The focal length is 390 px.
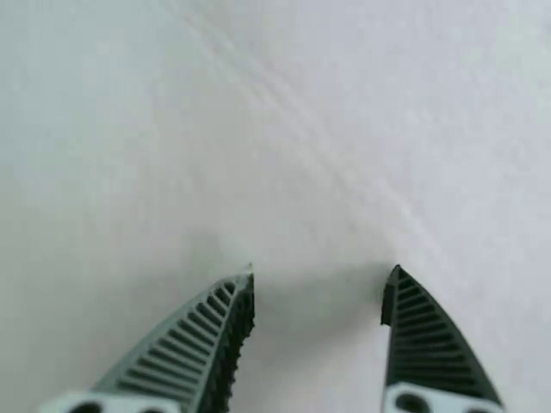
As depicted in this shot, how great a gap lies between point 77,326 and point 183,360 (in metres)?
0.081

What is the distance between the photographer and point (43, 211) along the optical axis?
0.481ft

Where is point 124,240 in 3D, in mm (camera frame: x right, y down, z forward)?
(-57, 12, 146)

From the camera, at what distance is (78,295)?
5.83 inches

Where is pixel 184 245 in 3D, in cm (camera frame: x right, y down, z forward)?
(-3.4, 1.4, 14.5)

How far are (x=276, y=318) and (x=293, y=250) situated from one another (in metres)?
0.026

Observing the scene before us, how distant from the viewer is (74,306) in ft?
0.487

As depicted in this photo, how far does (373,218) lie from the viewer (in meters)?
0.141

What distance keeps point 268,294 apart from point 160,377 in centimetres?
6.4

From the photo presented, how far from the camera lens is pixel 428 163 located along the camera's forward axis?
139mm

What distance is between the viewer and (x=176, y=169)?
0.144m

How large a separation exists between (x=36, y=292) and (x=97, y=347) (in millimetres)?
31

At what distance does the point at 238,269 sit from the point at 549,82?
12.9 cm

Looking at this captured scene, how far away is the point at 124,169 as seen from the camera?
0.474 feet

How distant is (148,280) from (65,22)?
9.7 cm

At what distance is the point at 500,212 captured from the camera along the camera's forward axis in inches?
5.42

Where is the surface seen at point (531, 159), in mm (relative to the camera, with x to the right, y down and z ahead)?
(89, -17, 136)

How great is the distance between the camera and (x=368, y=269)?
14.2 cm
